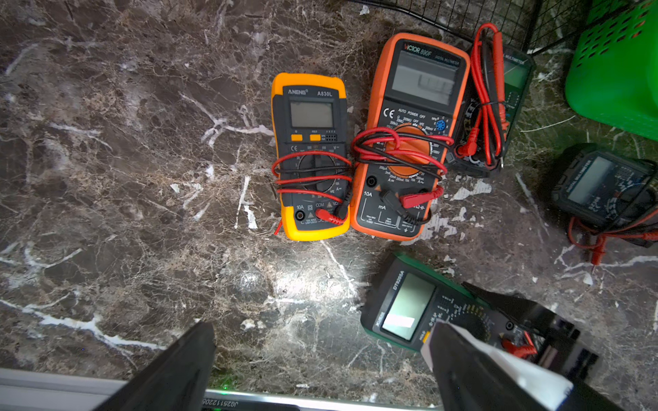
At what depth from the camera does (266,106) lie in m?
0.241

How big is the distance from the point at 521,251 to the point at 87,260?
49.1 centimetres

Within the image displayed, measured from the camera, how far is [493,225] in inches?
10.65

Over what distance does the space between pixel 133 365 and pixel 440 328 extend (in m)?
0.335

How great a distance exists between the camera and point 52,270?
0.245m

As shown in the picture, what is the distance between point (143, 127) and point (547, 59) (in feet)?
1.447

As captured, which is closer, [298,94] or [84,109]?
[298,94]

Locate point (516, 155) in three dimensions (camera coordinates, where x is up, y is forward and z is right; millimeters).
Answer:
(53, 264, 224)

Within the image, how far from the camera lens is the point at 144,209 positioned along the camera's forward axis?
0.244 meters

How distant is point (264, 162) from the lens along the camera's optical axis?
9.73 inches

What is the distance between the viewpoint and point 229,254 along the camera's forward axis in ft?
0.836

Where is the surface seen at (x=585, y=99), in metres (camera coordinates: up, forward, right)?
(0.102, 0.237, 0.272)

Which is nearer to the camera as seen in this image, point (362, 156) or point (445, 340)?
point (445, 340)

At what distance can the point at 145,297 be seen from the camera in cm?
25.4

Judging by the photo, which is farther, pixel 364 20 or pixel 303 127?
pixel 364 20

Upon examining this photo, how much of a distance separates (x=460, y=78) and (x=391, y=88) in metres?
0.064

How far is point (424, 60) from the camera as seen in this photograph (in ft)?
0.675
